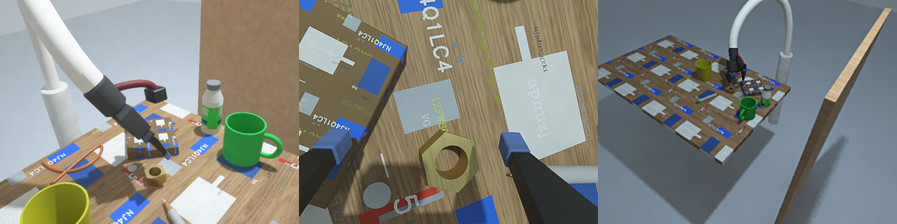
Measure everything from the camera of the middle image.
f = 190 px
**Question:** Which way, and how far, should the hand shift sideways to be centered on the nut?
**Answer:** The arm's lateral step to align the jaws with the nut is 0.02 metres to the right.

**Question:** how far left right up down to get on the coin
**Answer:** Depth aside, aligning with the coin needs a move of 0.04 metres to the left and 0.06 metres down.

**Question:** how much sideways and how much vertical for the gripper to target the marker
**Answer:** For the TCP to aim directly at the marker, the required in-plane correction is 0.13 metres to the right and 0.07 metres down.

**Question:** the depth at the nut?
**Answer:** The distance from the camera to the nut is 0.14 metres.

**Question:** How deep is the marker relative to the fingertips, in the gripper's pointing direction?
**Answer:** Along where the gripper points, the separation between its tips and the marker is 0.04 metres.

